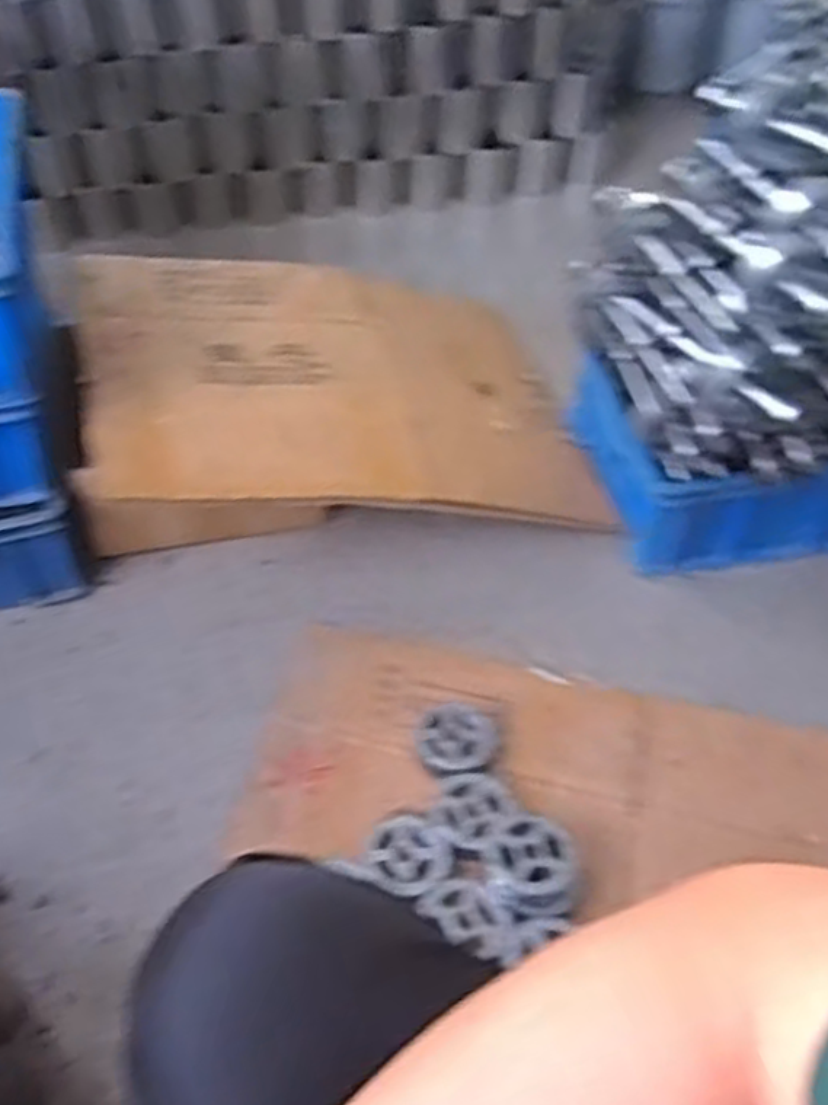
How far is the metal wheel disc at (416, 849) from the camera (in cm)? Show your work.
Edges: (375, 873), (445, 831)
Physical span ≈ 7.6 cm
Span in pixels = √((445 - 375)² + (873 - 831)²) = 82 px
Focal length ≈ 1010 px
Distance = focal length · physical span / span in pixels = 1010 · 7.6 / 82 = 93.6 cm
